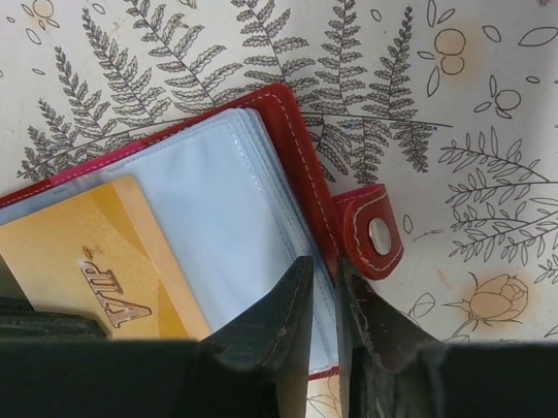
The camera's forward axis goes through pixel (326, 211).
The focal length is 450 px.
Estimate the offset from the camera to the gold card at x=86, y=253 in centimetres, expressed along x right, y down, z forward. (-8.7, 1.5, 16.2)
